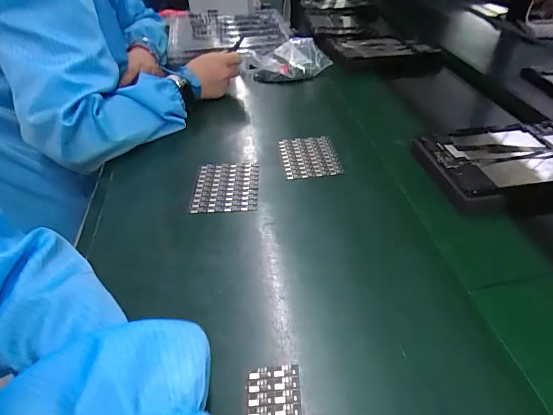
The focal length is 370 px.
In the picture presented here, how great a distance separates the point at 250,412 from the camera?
27.7cm

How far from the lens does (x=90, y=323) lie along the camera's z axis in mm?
268

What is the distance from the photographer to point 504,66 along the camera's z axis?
1.12 metres

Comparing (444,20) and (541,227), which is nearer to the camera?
(541,227)

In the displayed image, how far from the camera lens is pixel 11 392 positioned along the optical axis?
0.832 ft

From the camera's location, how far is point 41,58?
19.80 inches

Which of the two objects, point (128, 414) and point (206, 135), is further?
point (206, 135)

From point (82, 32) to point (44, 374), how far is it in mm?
431

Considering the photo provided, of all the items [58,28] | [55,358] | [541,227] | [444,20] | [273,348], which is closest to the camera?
[55,358]

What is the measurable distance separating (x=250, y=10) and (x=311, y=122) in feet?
1.16

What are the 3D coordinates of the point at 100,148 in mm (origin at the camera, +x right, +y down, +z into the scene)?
(-237, -80, 524)

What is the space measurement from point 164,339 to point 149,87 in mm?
448

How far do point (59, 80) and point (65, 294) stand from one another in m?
0.34

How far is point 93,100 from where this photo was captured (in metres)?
0.51

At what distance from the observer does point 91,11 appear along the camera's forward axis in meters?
0.52

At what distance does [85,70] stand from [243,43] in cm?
46.0

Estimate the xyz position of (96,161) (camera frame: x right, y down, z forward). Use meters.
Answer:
(-0.247, -0.063, 0.535)

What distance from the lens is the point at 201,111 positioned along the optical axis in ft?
2.17

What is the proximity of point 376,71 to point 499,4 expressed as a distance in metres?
1.64

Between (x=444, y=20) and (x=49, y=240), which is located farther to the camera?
(x=444, y=20)

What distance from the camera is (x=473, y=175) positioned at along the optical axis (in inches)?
17.75

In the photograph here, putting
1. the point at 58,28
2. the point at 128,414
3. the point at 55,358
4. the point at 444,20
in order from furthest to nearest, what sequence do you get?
the point at 444,20 > the point at 58,28 > the point at 55,358 > the point at 128,414

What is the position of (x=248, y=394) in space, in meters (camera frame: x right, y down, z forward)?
(-0.021, 0.145, 0.288)
